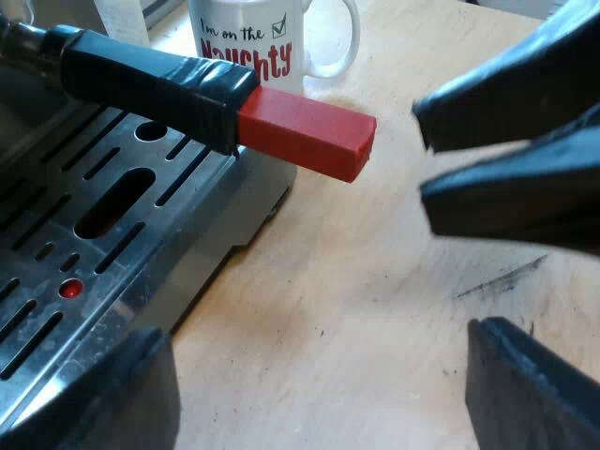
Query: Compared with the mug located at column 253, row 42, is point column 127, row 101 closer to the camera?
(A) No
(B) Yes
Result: (B) Yes
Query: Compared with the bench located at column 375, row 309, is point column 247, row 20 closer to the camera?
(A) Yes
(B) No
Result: (B) No
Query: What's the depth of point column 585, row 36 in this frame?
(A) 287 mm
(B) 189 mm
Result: (B) 189 mm
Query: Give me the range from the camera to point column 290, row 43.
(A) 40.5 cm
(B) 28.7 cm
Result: (A) 40.5 cm
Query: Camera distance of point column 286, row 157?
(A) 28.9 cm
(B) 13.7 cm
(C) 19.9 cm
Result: (C) 19.9 cm
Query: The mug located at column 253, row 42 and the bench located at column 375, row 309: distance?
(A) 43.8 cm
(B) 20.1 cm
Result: (B) 20.1 cm
